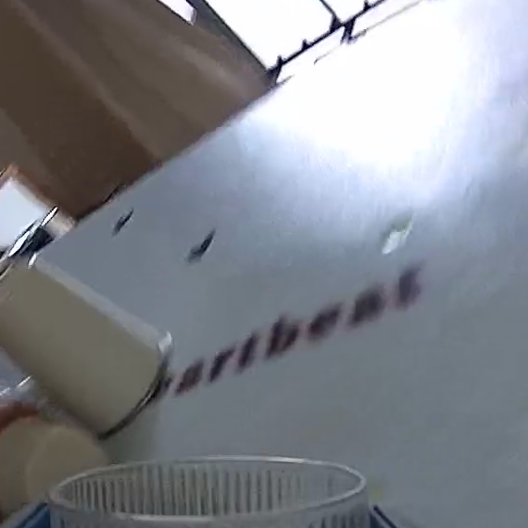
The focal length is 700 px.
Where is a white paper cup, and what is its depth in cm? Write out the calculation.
Location: (99, 363)
Opposite edges: (42, 389), (98, 294)
Span in pixels = sqrt((98 - 42)^2 + (389 - 294)^2) = 110 px
True span: about 6.3 cm
Depth = focal length * true span / span in pixels = 700 * 6.3 / 110 = 40.1 cm
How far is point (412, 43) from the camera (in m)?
0.445
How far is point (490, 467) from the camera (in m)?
0.203
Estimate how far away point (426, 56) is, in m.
0.418
